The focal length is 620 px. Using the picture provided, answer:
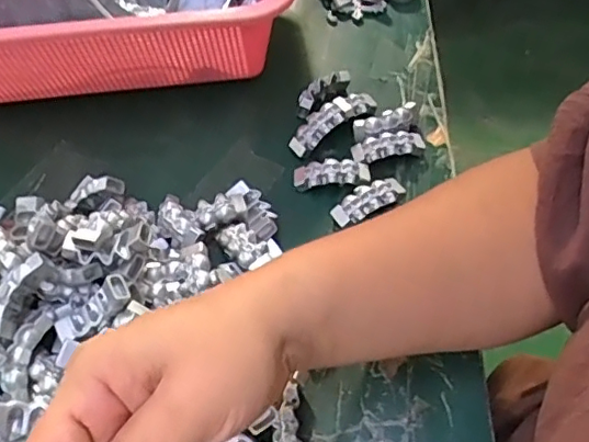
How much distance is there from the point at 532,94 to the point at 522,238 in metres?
1.322

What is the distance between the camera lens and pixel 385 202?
0.381 m

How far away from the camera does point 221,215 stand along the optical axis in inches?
14.80

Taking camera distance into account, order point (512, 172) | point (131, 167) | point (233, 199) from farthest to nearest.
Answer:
point (131, 167) → point (233, 199) → point (512, 172)

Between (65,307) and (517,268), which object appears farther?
(65,307)

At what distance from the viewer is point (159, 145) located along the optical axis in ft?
1.430

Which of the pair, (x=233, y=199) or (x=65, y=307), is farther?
(x=233, y=199)

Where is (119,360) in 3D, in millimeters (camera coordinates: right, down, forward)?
(-62, 49, 220)

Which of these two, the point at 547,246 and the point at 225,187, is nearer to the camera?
the point at 547,246

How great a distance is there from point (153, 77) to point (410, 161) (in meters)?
0.193

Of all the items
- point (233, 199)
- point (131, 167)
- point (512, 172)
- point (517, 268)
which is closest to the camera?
point (517, 268)

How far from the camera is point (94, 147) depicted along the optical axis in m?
0.440

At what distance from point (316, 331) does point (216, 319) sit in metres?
0.047

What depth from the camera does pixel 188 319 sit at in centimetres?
23.3

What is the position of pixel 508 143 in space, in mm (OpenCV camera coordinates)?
(489, -177, 1391)

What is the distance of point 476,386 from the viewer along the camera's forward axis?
0.322 meters

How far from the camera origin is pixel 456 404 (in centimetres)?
31.6

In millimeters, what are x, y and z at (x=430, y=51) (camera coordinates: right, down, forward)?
(106, -131, 475)

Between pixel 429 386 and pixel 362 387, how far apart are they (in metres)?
0.035

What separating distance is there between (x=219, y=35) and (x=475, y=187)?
199 millimetres

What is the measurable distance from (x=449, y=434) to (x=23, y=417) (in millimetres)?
206

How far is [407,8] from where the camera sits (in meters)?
0.506

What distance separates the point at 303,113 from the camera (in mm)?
435
